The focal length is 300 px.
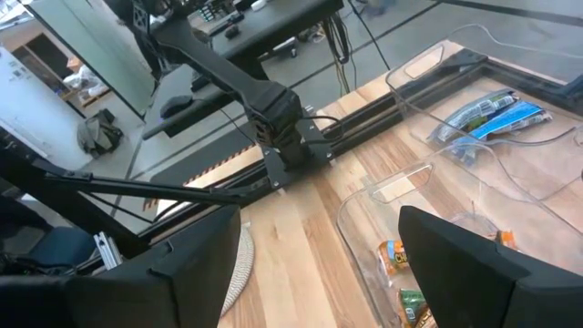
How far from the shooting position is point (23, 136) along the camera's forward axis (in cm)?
324.7

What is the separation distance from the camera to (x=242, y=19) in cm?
108.5

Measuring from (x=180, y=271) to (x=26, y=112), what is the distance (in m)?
4.38

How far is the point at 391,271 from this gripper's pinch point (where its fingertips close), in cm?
27.9

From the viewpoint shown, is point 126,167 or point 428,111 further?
point 126,167

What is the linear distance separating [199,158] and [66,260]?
1404 millimetres

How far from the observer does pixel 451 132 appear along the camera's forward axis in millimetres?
420

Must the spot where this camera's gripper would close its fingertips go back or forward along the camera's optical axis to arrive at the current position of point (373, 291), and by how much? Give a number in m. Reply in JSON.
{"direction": "forward", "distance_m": 0.239}

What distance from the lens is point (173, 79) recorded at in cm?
125.1

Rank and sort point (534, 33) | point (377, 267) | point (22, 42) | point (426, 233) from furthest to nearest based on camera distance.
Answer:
point (22, 42) > point (534, 33) > point (377, 267) > point (426, 233)

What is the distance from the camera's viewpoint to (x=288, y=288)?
15.78 inches

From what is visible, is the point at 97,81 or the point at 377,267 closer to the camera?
the point at 377,267

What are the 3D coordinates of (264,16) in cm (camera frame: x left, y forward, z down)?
(9.2, 97.2, -49.0)

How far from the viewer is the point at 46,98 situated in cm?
338.9

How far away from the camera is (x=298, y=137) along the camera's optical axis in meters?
0.52

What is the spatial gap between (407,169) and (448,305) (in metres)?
0.40

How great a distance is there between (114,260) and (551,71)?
0.76m

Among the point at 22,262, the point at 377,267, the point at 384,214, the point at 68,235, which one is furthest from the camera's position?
the point at 68,235

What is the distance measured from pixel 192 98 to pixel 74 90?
3672mm

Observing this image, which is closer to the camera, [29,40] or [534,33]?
[534,33]

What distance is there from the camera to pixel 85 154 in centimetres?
369.9

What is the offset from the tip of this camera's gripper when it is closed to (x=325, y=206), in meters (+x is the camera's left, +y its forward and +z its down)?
(-0.043, 0.366, 0.047)

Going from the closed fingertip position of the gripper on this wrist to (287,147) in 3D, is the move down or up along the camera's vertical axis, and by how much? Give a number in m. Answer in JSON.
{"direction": "up", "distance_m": 0.050}

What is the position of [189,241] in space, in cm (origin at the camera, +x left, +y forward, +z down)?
(2.6, 7.5, 1.9)

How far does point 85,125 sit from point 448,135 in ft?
13.98

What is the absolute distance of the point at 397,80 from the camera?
1.978ft

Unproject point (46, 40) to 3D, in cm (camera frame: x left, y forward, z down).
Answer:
(281.8, 335.3, -142.8)
